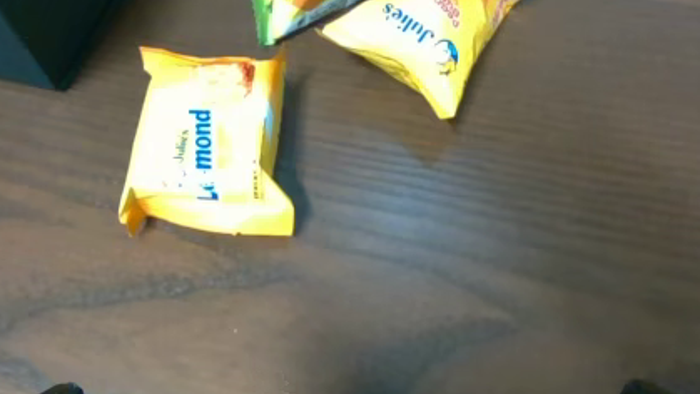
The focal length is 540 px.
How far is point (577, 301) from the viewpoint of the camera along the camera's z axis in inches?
7.51

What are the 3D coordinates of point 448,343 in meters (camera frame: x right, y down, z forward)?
(0.033, 0.050, 0.182)

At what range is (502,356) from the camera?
18.0 cm

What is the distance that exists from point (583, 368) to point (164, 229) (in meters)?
0.16

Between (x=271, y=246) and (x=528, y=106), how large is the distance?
4.92 inches

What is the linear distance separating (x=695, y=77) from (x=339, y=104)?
16.0 cm

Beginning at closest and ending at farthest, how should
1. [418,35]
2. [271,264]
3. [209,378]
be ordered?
[209,378]
[271,264]
[418,35]

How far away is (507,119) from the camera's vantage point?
23.1cm

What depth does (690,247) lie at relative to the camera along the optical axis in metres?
0.20

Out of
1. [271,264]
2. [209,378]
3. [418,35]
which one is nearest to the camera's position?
[209,378]

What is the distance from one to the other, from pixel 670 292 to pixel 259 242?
150 millimetres

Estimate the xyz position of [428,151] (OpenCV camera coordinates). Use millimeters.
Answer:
(32, -18, 222)

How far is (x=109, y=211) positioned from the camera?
8.06 inches

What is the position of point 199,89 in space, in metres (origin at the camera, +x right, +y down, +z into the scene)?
(-0.056, -0.040, 0.202)

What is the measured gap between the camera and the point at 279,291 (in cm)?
19.0

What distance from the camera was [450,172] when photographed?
8.53 inches

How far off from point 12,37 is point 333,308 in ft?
0.51

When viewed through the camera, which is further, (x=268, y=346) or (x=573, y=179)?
(x=573, y=179)

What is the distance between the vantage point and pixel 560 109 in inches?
9.21

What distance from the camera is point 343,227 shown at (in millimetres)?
203

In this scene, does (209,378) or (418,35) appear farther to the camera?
(418,35)

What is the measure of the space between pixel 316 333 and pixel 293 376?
1.6 cm

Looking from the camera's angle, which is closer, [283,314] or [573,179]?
[283,314]
